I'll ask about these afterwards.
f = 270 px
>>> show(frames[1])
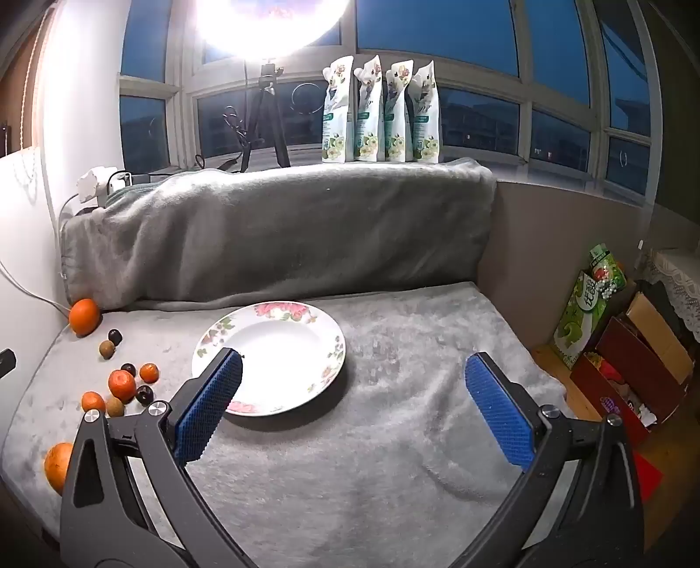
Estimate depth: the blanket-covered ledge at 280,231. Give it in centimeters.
36.7 cm
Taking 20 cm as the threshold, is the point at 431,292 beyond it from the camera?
yes
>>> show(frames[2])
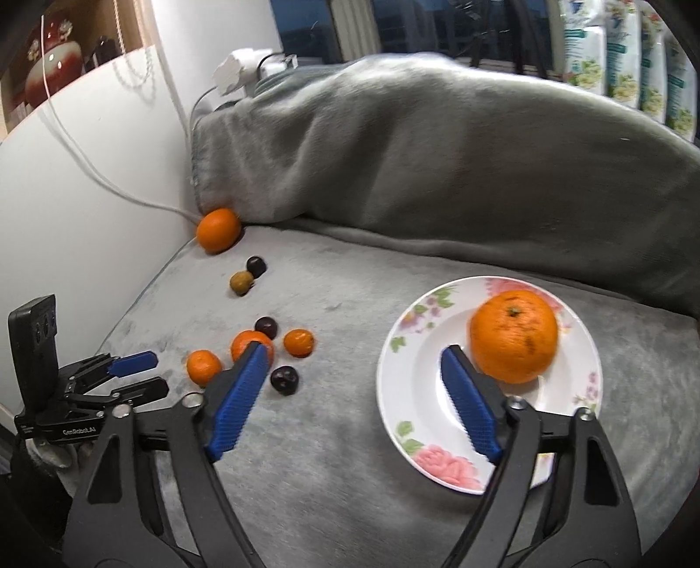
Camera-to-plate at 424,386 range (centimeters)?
18.7 cm
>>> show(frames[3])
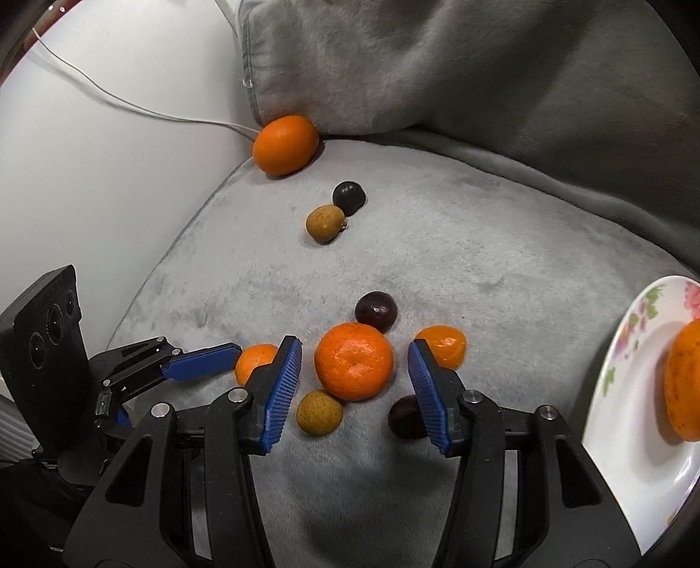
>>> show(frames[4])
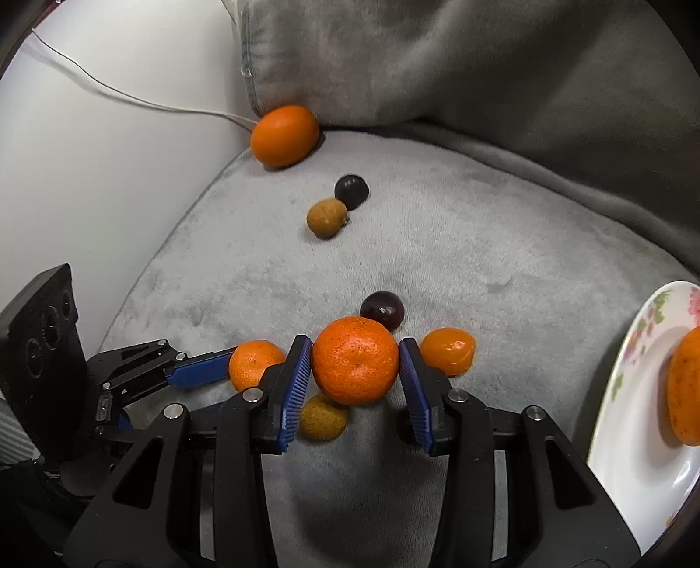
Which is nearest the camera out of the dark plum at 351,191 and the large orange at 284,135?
the dark plum
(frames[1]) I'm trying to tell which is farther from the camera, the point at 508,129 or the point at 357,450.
the point at 508,129
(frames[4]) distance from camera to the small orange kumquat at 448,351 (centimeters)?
11.7 cm
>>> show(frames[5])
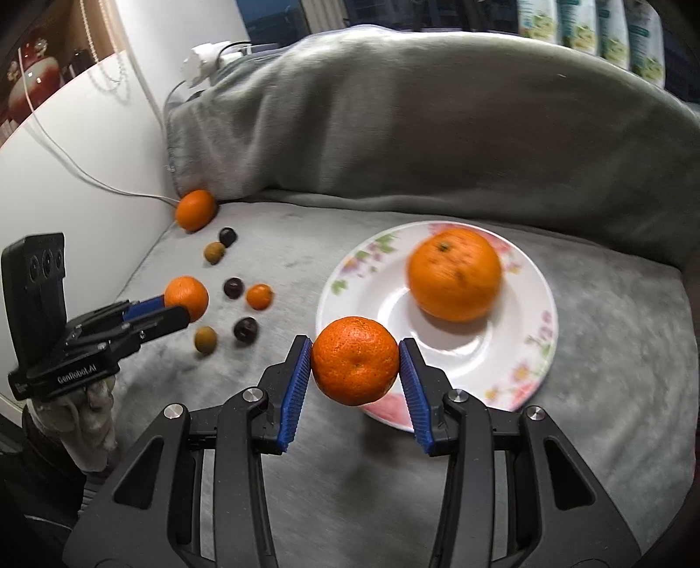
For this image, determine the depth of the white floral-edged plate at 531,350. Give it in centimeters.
14.9 cm
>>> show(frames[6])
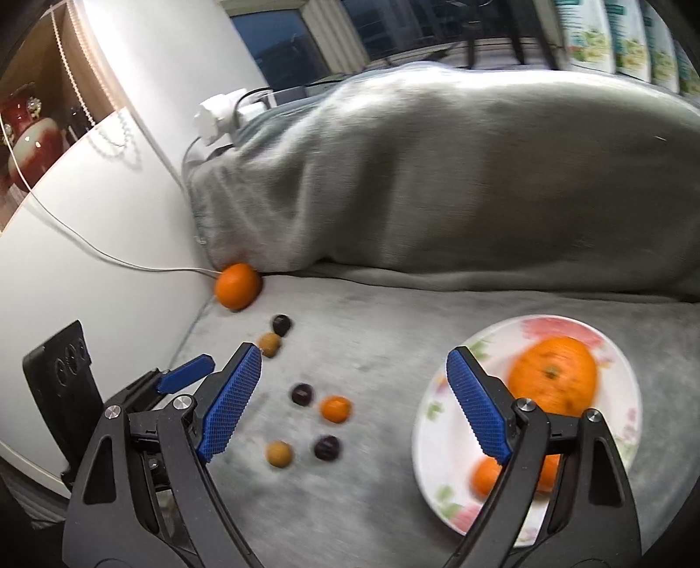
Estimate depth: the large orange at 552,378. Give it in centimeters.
12.3 cm
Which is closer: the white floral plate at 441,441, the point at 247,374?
the point at 247,374
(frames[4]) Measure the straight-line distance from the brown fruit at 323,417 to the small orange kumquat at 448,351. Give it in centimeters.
6.8 cm
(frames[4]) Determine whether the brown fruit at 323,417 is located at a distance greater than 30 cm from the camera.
no
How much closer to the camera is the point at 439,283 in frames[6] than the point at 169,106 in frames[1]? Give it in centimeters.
47.6 cm
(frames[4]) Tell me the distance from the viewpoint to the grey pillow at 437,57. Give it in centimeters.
12.9 cm
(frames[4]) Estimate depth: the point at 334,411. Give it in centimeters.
12.0 cm
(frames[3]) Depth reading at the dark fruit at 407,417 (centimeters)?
11.2 cm
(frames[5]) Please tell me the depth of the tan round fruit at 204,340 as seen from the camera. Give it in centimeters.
23.0 cm
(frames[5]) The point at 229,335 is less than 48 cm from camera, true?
yes
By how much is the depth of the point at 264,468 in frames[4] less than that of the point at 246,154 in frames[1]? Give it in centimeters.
28.7 cm
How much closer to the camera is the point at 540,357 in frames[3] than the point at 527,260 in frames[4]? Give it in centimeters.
2.5 cm
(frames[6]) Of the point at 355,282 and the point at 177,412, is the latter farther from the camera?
no
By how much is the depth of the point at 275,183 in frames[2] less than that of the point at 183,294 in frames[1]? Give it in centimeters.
6.9 cm
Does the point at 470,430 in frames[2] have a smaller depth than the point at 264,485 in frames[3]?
yes
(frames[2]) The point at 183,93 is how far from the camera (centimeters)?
32.3 cm
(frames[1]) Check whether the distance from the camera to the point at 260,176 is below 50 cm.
yes
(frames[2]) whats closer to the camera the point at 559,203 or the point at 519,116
the point at 519,116
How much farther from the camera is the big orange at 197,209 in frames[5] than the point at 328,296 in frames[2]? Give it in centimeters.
9.5 cm
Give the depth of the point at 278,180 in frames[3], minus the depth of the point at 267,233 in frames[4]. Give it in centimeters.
5.8 cm
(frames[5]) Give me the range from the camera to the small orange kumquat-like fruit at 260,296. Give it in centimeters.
25.1 cm
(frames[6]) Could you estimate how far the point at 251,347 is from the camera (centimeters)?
10.6 cm
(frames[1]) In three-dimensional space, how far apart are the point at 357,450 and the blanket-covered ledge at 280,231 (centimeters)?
29.2 cm
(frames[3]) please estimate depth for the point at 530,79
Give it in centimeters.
11.2 cm
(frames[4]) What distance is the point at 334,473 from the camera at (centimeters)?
11.6 cm
